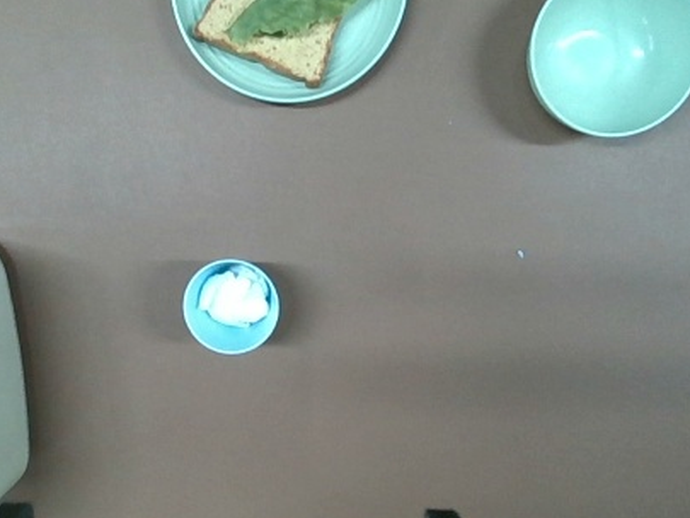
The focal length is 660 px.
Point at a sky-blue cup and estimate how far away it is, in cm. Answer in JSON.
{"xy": [229, 339], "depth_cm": 56.4}
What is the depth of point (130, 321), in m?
0.621
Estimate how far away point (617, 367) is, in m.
0.602
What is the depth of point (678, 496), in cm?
61.6
